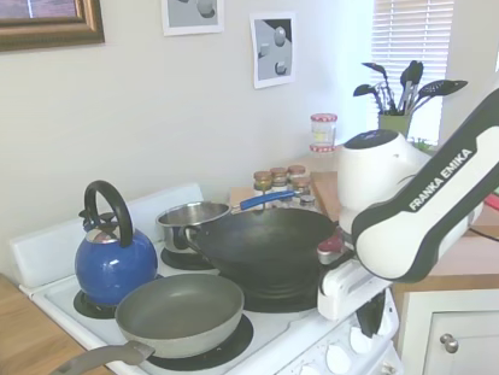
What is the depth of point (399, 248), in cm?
50.3
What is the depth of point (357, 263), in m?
0.674
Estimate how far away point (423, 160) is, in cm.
57.0
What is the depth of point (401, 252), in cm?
50.3
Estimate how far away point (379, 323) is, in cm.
76.8
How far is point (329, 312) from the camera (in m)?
0.679
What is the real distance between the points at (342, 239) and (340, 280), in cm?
6.2
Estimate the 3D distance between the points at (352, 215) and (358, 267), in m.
0.080
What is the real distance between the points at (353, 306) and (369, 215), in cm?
21.4
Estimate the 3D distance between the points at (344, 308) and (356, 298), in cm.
2.6
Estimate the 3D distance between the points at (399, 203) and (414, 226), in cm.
2.8
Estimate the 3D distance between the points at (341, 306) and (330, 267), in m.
0.066
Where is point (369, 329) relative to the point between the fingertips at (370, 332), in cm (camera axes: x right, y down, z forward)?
-0.9, -0.8, -1.9
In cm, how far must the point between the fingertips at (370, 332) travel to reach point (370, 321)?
4.4
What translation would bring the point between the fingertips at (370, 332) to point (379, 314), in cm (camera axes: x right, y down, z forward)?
0.4, -3.5, -2.7
